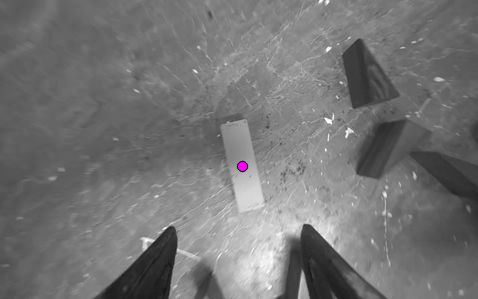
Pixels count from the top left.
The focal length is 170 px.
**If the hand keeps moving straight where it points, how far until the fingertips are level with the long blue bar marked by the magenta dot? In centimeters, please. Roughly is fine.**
About 8 centimetres

